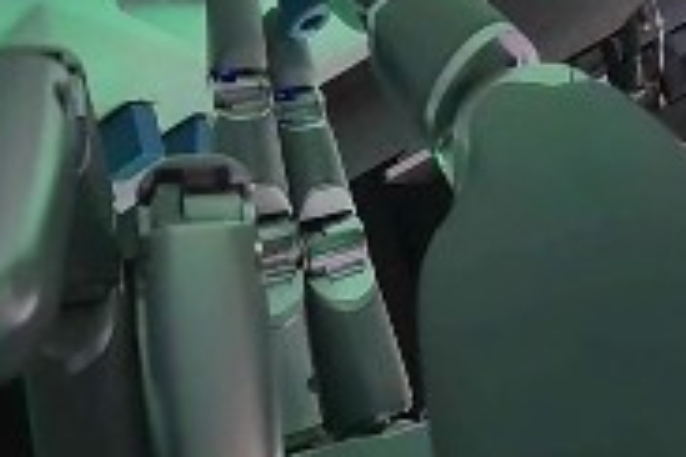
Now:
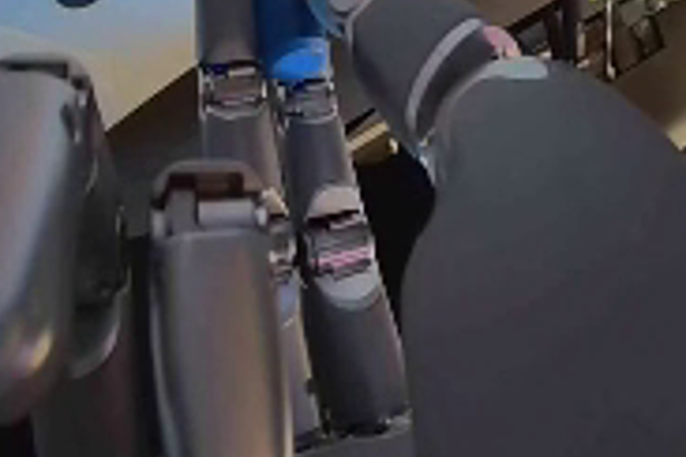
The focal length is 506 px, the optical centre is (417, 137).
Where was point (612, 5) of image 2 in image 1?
[665, 35]
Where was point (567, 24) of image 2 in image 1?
[627, 55]
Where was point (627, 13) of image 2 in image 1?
[679, 42]
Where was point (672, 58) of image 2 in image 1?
out of view
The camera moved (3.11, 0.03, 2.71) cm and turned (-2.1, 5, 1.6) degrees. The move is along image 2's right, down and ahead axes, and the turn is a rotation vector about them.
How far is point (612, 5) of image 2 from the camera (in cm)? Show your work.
Match in image 1: (665, 35)
Lens distortion: too large to triangulate
Depth ~ 144.8 cm
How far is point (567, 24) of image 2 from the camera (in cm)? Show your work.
Match in image 1: (627, 55)
Lens distortion: too large to triangulate
Depth ~ 75.5 cm
